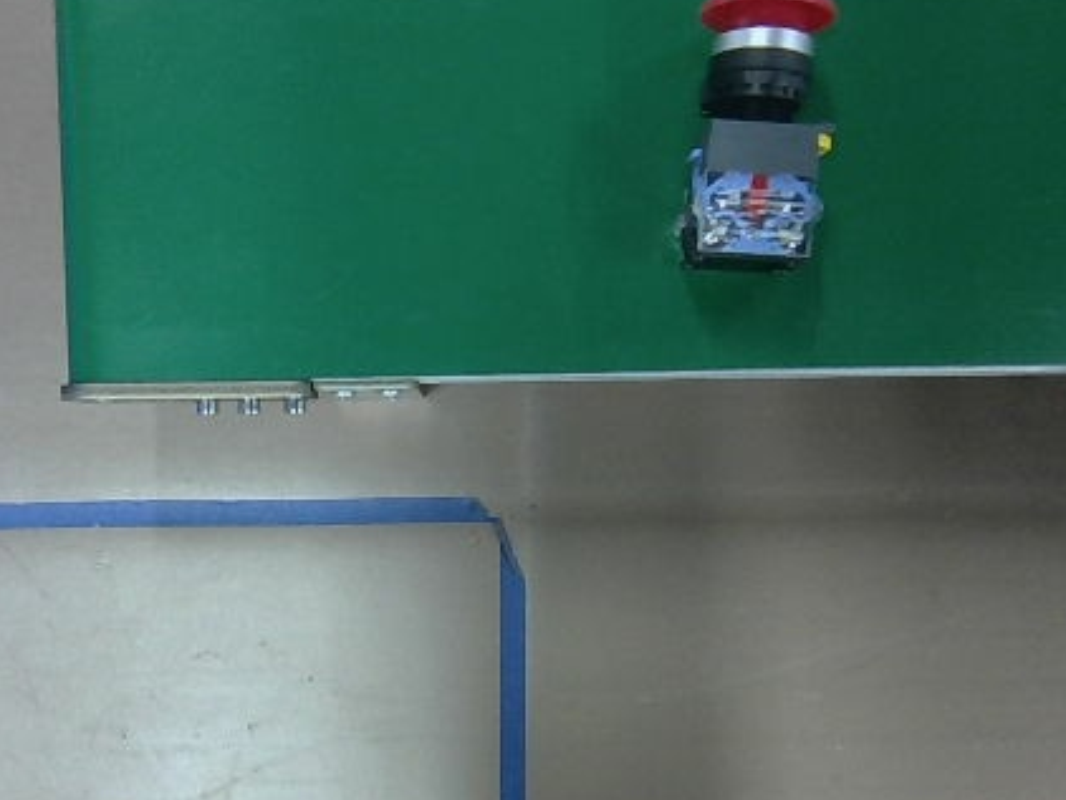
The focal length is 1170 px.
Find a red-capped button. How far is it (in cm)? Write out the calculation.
Pixel: (769, 3)
Edges: (703, 7), (837, 7)
Size in pixels = 837 - 703 = 134 px
Actual size ≈ 3.9 cm
Depth = focal length × actual size / size in pixels = 1170 × 3.9 / 134 = 34.1 cm
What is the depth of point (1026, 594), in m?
0.447
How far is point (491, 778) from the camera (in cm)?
45.4
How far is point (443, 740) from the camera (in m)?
0.453
